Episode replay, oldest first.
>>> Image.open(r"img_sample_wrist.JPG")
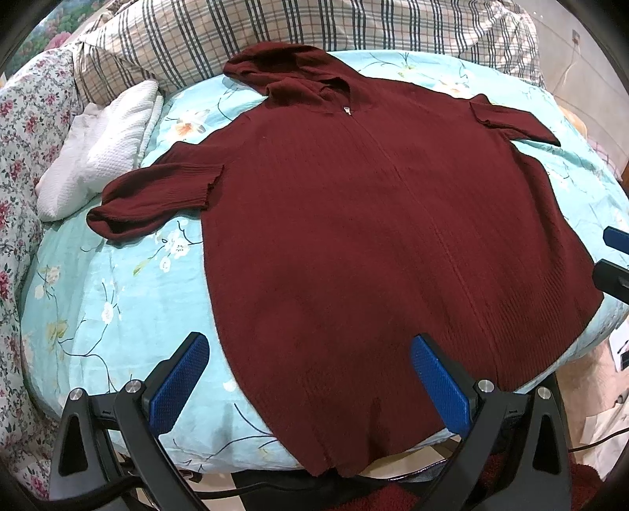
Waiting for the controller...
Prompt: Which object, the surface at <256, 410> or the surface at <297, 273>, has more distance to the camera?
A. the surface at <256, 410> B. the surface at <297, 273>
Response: B. the surface at <297, 273>

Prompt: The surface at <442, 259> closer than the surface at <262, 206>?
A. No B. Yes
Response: B. Yes

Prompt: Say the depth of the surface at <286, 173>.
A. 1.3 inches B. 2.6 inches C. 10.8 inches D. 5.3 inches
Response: C. 10.8 inches

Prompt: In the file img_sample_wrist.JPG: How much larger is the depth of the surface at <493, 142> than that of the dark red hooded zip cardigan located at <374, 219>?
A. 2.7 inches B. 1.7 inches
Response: B. 1.7 inches

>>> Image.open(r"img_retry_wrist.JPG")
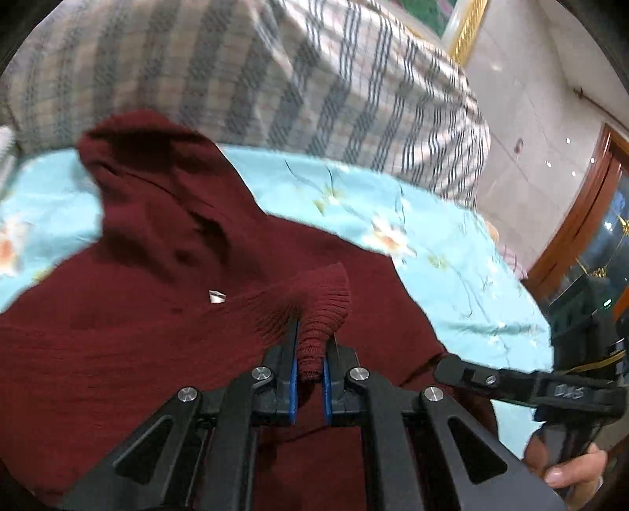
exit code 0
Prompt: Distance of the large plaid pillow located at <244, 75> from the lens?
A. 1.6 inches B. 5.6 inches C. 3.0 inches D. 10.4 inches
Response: D. 10.4 inches

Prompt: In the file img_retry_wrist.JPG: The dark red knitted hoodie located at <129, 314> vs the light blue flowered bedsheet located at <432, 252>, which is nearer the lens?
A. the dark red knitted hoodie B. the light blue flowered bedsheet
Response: A. the dark red knitted hoodie

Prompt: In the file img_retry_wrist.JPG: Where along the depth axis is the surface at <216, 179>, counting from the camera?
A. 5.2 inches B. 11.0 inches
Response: B. 11.0 inches

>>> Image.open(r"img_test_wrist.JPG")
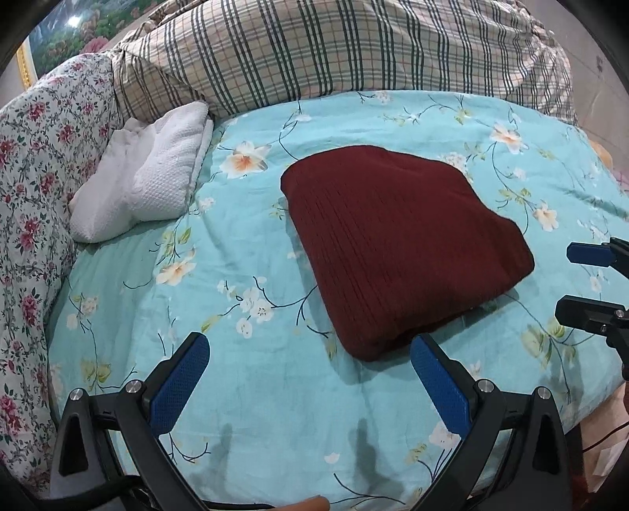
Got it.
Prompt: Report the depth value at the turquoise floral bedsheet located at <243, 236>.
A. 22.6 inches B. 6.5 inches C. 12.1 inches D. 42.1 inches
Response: C. 12.1 inches

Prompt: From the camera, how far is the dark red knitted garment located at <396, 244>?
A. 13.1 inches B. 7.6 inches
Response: B. 7.6 inches

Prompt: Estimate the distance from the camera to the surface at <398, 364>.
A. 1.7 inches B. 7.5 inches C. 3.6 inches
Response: B. 7.5 inches

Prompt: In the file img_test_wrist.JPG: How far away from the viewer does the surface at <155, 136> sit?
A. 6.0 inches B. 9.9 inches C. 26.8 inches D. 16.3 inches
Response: D. 16.3 inches

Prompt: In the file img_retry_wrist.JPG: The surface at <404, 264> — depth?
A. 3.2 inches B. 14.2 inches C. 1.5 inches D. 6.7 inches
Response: B. 14.2 inches

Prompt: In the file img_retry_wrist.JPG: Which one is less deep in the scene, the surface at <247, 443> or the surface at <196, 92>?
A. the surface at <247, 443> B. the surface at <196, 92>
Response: A. the surface at <247, 443>

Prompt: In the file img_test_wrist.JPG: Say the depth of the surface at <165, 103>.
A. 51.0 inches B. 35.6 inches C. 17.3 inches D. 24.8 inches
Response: C. 17.3 inches

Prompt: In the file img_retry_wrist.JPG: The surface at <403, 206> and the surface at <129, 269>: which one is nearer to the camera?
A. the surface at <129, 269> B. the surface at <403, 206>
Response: A. the surface at <129, 269>

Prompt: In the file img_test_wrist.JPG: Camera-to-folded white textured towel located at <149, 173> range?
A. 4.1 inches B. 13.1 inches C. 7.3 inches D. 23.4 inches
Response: B. 13.1 inches

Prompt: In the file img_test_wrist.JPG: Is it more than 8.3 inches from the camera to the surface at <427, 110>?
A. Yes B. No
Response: A. Yes

